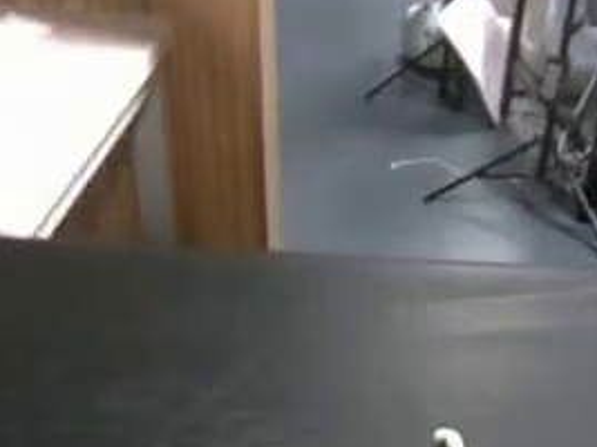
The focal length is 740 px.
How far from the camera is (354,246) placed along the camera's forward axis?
210.9 cm

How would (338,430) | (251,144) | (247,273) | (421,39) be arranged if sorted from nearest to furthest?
(338,430), (247,273), (251,144), (421,39)

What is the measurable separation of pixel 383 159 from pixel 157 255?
227.7 centimetres

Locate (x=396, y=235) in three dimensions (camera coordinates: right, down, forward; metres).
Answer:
(0.294, 0.036, 2.165)

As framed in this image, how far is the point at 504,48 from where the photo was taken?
318.6 cm

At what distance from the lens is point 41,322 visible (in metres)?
0.389

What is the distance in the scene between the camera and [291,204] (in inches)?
92.75

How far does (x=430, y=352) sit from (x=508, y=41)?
2910 millimetres

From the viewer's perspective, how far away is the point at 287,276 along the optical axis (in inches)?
16.90

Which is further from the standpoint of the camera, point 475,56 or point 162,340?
point 475,56

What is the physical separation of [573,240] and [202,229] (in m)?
1.436

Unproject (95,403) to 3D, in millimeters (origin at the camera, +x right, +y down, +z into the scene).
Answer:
(-88, 80, 336)

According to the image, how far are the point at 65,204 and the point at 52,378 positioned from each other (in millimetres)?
238

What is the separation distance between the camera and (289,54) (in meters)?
3.826

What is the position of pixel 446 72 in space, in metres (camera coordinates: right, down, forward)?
(0.666, -0.673, 3.303)

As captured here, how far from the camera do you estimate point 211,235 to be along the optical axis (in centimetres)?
105.9

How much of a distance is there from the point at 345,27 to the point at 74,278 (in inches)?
161.82

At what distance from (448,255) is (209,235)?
3.763 feet

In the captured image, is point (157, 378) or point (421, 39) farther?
point (421, 39)

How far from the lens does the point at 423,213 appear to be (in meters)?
2.299

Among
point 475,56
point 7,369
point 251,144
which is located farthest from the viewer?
point 475,56

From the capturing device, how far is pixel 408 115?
3098mm

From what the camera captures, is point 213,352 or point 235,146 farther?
point 235,146
